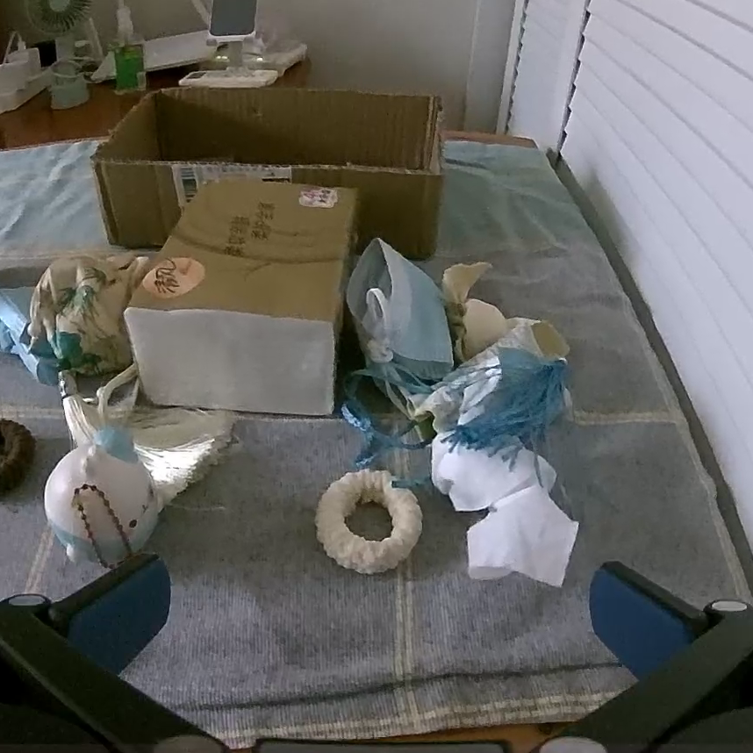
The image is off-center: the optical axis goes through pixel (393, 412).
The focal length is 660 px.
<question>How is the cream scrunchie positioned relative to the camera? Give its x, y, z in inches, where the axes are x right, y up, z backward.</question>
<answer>(-0.2, -2.1, -9.7)</answer>
